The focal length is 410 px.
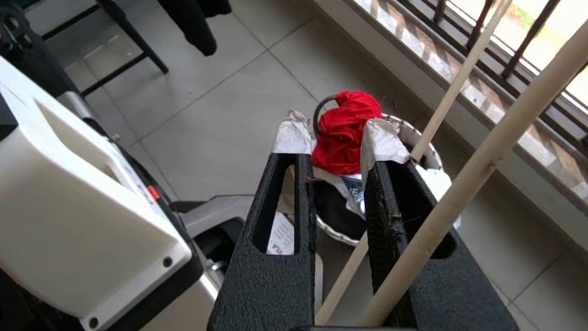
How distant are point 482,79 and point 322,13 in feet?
2.33

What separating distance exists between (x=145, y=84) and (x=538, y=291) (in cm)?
154.0

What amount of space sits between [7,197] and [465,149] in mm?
1302

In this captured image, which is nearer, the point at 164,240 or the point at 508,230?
the point at 164,240

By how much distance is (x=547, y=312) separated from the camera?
116.3 centimetres

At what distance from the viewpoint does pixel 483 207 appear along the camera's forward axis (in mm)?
1288

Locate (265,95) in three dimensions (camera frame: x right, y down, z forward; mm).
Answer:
(-108, -263, 1547)

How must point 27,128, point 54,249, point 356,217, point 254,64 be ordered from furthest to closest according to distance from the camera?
1. point 254,64
2. point 356,217
3. point 54,249
4. point 27,128

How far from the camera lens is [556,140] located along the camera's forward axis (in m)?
1.04

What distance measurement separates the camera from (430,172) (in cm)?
99.3

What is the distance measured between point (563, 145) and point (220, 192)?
3.404 ft

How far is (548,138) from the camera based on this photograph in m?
1.05

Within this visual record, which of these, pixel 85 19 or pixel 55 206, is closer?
pixel 55 206

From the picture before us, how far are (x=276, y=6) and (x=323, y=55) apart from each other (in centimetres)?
31.8

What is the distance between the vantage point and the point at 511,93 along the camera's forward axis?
107.7 centimetres

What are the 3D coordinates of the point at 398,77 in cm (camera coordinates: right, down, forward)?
(35.6, -30.0, 138.6)

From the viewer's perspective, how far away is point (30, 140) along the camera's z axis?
26.0 centimetres

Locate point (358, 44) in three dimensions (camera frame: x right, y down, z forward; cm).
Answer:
(23.4, -44.2, 148.2)

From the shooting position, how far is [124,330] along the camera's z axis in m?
0.45

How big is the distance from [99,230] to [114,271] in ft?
0.27

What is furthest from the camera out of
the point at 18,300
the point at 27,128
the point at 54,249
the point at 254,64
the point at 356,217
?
the point at 254,64

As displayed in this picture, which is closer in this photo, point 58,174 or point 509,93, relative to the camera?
point 58,174

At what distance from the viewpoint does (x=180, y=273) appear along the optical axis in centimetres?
46.2
